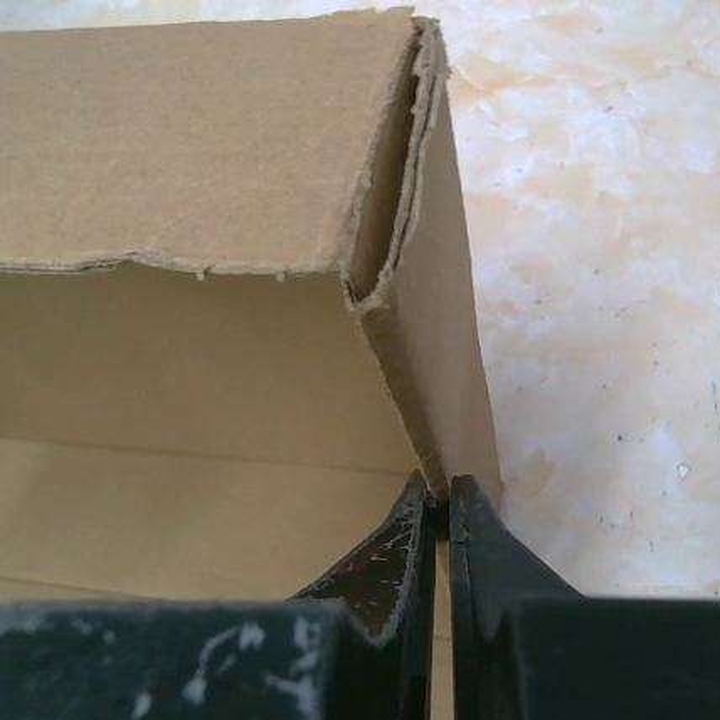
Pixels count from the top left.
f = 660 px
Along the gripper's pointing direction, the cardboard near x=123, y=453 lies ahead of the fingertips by 0.08 meters.
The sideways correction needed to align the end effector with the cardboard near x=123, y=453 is 0.14 meters left.
